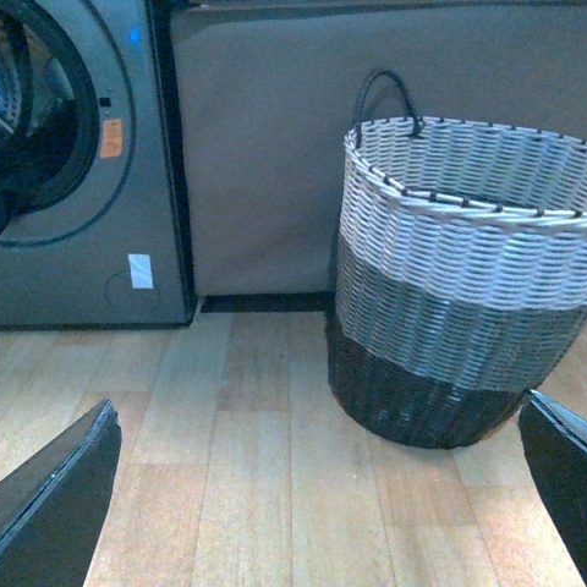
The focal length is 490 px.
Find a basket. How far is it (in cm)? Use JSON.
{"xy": [476, 281], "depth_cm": 59.4}
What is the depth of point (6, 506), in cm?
7.2
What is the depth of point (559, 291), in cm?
58.5
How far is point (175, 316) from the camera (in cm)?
102.9
